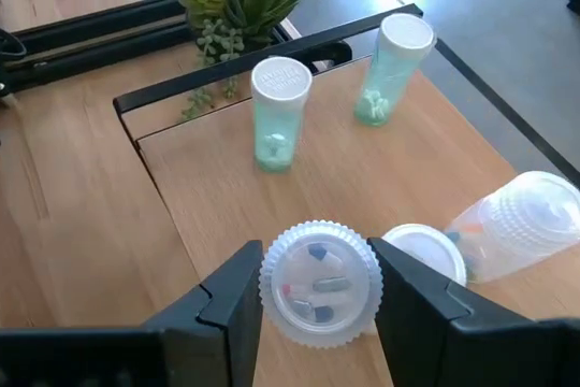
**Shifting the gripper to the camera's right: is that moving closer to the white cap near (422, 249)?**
yes

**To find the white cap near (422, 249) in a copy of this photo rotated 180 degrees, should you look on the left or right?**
left

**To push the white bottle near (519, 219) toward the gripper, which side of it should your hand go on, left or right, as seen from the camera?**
right

